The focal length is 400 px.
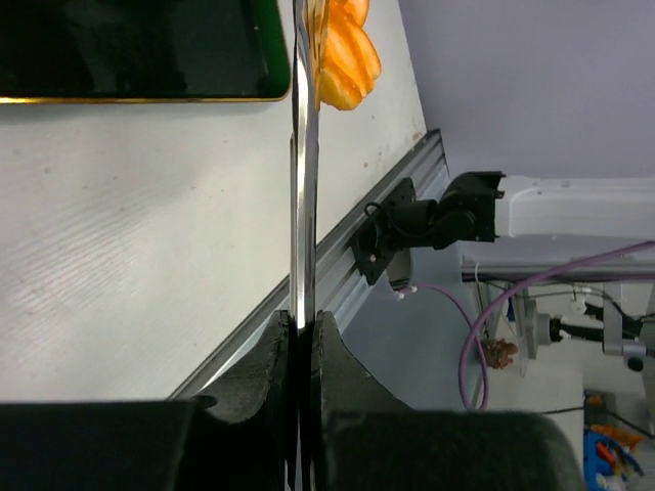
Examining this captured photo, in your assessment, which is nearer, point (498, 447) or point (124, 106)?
point (498, 447)

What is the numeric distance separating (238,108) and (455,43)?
1.604 feet

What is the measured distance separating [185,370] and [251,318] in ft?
0.236

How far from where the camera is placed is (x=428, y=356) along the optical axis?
0.672m

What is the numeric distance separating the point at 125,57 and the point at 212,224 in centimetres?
12.4

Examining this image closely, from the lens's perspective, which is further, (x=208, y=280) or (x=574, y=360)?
(x=574, y=360)

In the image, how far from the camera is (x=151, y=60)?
26.5 centimetres

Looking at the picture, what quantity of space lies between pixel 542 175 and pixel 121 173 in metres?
0.683

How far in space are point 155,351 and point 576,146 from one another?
693 mm

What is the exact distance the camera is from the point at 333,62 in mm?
187

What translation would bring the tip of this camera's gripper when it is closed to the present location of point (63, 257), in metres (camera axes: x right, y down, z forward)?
(-0.142, -0.020, 0.071)

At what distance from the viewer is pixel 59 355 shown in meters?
0.217

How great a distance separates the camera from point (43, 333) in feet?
0.690

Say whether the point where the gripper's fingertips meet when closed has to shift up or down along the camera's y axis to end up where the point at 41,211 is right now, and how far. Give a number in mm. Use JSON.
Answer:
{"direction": "up", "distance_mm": 44}

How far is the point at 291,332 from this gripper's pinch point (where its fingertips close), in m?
0.028

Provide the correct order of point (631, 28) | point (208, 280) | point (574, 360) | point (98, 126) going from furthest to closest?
point (574, 360) > point (631, 28) > point (208, 280) > point (98, 126)

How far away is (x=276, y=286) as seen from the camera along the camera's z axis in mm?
368

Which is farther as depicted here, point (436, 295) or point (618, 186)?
point (436, 295)

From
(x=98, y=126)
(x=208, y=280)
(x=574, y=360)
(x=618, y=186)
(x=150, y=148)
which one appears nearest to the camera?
(x=98, y=126)

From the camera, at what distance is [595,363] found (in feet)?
8.285

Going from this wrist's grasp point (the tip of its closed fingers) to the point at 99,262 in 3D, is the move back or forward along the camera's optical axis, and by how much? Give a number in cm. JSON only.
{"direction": "forward", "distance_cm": 8.8}

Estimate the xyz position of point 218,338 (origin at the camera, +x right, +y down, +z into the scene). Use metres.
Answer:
(-0.090, 0.069, 0.309)

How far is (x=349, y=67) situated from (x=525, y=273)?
0.707 meters

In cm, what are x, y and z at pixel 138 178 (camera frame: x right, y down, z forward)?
(-12.7, -4.6, 25.8)

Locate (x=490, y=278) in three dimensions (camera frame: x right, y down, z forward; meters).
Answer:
(0.323, 0.062, 0.819)

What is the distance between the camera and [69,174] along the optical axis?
22.3cm

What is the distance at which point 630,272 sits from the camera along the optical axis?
2.238ft
